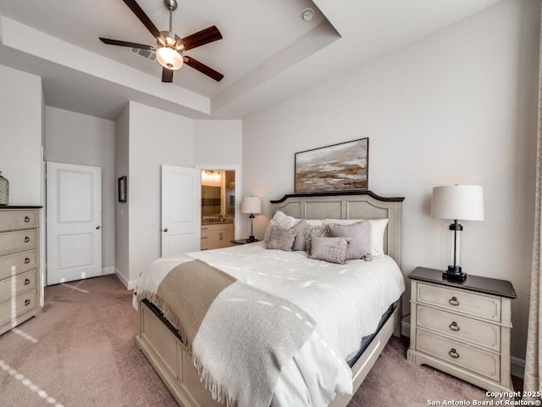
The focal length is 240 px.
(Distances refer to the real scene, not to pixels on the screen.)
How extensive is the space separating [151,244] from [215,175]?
9.32 feet

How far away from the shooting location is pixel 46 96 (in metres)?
3.52

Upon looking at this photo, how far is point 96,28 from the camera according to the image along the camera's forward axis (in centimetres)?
255

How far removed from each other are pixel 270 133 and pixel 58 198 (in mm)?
3704

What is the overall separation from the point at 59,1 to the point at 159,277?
2.74 metres

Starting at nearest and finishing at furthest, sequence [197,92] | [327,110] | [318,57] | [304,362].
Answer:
[304,362]
[318,57]
[327,110]
[197,92]

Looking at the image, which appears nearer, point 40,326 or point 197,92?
point 40,326

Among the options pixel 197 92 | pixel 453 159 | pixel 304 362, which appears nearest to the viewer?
pixel 304 362

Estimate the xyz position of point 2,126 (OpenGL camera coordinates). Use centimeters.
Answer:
(-306, 87, -270)

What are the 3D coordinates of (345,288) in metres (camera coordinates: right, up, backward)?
(0.46, -0.53, -1.47)

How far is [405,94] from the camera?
2500mm

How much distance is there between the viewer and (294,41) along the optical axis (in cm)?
277

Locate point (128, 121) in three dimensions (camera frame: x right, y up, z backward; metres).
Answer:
(-2.26, 1.30, -3.75)

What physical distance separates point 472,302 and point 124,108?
5.07 m

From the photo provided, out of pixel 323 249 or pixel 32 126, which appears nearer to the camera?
pixel 323 249

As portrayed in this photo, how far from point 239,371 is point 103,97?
4.17 m

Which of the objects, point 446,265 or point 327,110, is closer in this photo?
point 446,265

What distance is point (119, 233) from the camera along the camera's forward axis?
423cm

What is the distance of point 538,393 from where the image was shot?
148 centimetres

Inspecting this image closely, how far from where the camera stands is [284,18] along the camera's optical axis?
2.42 metres

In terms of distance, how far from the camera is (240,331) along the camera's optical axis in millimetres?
1101

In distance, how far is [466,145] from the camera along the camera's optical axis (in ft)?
7.00

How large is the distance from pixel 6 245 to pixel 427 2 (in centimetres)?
452
